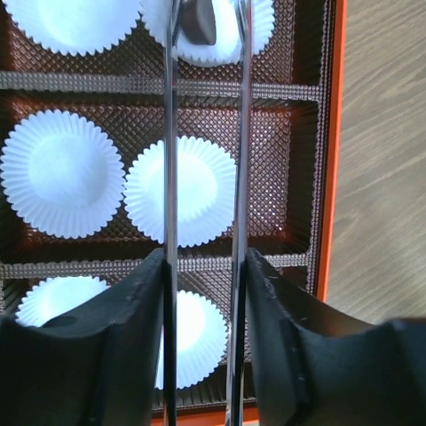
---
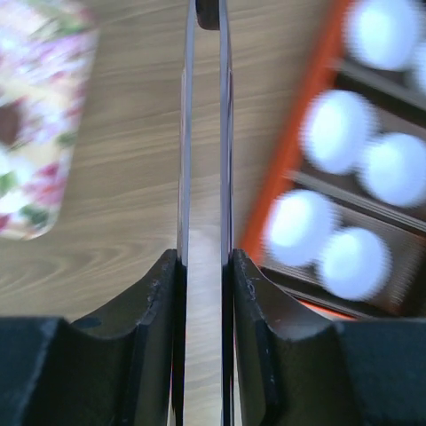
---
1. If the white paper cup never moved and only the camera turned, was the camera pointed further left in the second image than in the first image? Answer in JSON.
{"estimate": "yes"}
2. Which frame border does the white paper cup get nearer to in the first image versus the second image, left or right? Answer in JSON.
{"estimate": "left"}
